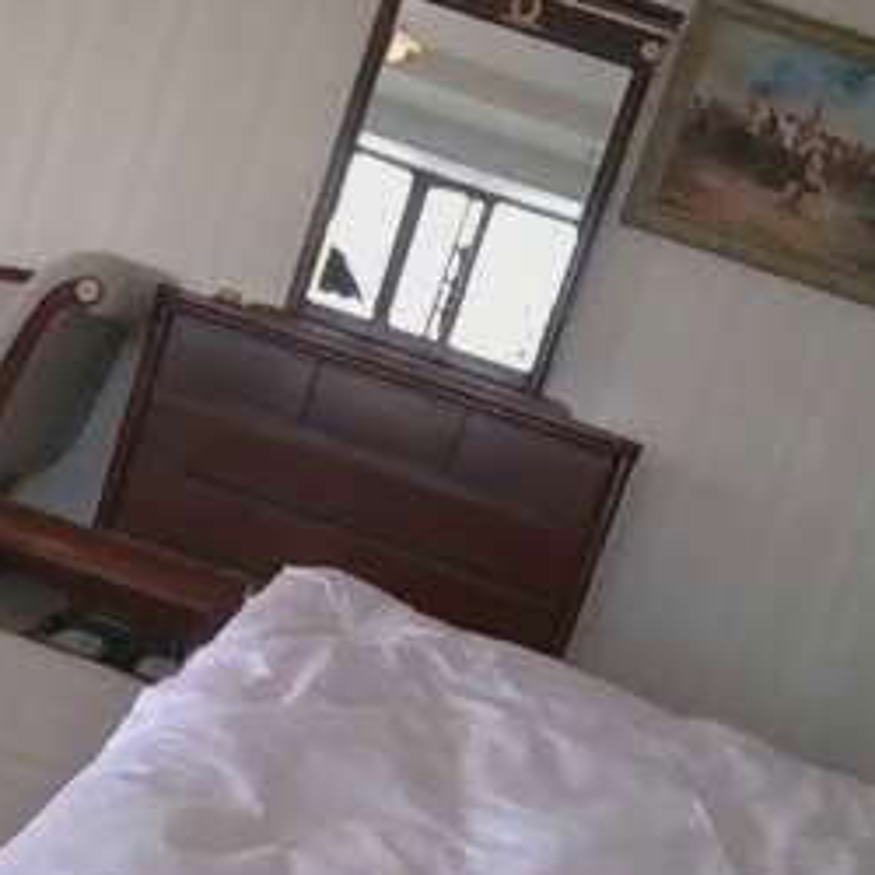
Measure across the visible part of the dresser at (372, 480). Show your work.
Physical span ≈ 110.2 cm
Edges: (130, 397), (597, 557)
Span in the image = sqrt((597 - 130)^2 + (557 - 397)^2) = 494 px
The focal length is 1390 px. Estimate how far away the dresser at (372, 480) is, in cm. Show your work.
Distance from the camera = focal length * physical span / span in the image = 1390 * 110.2 / 494 = 310.1 cm
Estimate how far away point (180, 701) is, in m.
1.041
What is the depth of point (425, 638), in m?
1.504
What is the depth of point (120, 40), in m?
3.377
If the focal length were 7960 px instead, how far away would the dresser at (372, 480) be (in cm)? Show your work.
Distance from the camera = focal length * physical span / span in the image = 7960 * 110.2 / 494 = 1775.7 cm
